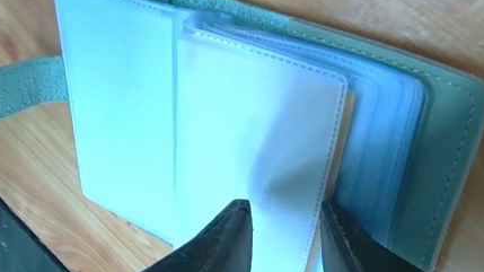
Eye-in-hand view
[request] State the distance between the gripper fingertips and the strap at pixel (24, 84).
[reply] 12.1 centimeters.
